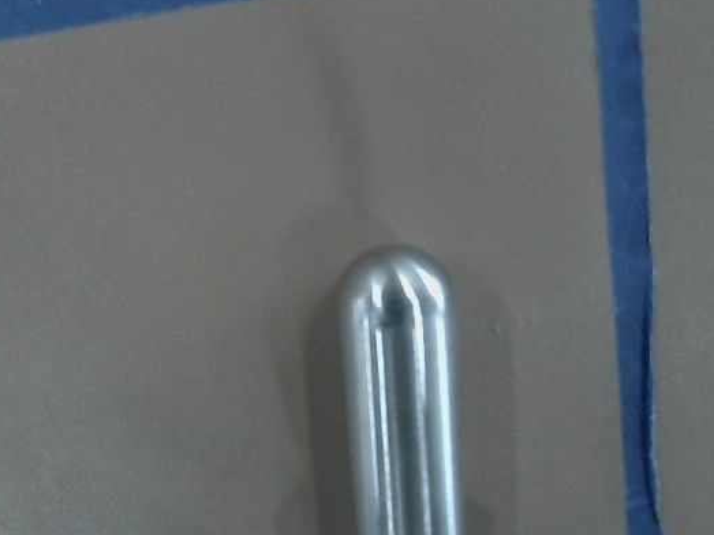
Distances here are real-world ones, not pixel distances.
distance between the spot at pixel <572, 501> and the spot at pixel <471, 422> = 0.035 m
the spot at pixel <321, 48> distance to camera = 0.130 m
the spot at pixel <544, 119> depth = 0.137 m
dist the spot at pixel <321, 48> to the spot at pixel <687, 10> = 0.077 m
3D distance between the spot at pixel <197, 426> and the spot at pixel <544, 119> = 0.104 m
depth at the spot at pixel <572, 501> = 0.159 m
